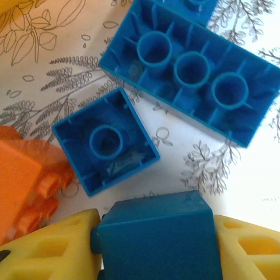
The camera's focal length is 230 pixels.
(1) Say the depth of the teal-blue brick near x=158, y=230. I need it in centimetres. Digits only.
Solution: 7.0
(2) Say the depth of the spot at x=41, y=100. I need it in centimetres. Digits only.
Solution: 11.3
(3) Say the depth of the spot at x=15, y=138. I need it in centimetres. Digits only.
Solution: 10.8
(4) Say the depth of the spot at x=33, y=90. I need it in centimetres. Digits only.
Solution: 11.3
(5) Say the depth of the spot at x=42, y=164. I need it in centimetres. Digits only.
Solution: 8.1
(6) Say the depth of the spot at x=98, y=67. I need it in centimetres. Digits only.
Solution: 11.0
